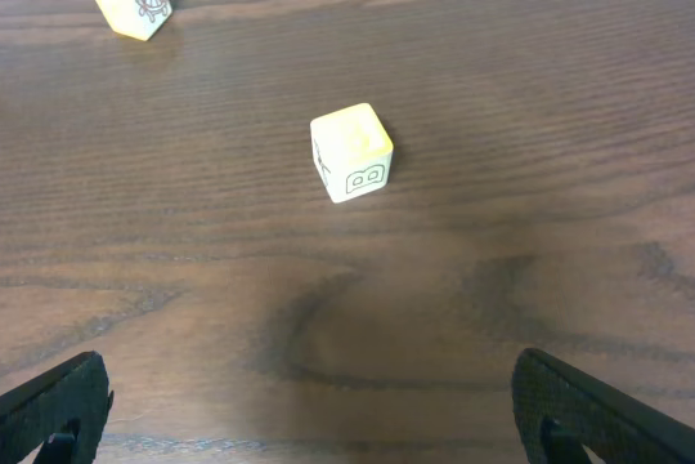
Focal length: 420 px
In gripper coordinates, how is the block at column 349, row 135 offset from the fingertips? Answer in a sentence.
You'd move 0.020 m to the right, 0.032 m up and 0.116 m forward.
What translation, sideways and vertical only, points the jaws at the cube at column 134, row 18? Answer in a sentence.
Shift it 0.107 m to the left and 0.084 m up.
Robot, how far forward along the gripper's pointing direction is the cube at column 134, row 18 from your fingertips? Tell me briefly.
Estimated 0.217 m.
